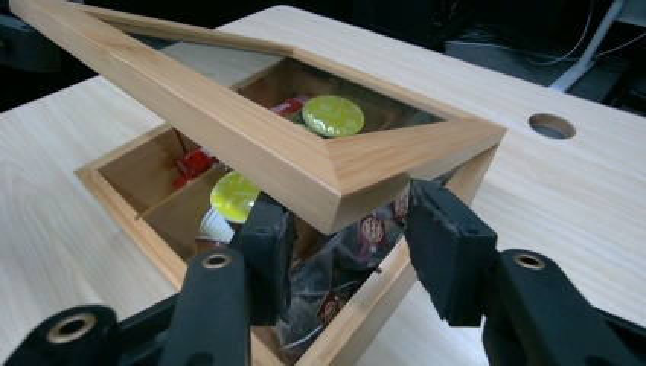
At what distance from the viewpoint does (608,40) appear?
160.5cm

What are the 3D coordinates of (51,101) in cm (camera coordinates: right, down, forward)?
(-37.0, -11.1, 44.8)

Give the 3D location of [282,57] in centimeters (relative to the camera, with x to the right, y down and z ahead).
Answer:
(-4.1, -12.9, 34.1)

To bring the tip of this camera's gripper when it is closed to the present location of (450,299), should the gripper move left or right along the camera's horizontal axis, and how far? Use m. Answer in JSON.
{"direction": "right", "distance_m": 0.019}

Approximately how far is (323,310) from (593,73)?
2.075m

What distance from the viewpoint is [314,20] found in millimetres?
614

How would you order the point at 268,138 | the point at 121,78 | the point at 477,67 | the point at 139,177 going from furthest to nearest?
the point at 477,67
the point at 139,177
the point at 121,78
the point at 268,138

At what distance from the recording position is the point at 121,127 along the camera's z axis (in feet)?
1.320

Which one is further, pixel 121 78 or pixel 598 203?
pixel 598 203

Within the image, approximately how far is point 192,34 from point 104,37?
0.309 feet

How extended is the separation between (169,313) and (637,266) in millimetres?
344

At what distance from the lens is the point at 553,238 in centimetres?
28.0

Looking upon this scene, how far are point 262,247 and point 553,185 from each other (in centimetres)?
34.7

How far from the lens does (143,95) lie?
0.405ft

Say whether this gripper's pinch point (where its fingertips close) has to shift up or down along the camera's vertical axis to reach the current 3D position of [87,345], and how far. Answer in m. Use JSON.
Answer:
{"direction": "down", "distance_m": 0.018}

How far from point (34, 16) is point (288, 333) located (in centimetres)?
22.2

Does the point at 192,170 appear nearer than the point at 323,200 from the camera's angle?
No

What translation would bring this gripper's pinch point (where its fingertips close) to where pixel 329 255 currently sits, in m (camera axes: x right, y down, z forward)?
(-0.004, 0.043, 0.111)

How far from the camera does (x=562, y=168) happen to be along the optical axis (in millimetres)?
337

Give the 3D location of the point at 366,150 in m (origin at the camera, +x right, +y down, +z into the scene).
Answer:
(0.014, -0.010, 0.103)

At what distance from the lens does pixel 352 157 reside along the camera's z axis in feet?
0.312

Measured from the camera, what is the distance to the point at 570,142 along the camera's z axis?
363mm

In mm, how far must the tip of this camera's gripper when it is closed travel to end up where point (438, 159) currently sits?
45

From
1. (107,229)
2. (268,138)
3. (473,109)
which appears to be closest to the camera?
(268,138)

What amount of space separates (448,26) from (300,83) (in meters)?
1.749

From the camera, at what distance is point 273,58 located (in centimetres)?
33.1

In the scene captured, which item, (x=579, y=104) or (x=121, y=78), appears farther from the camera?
(x=579, y=104)
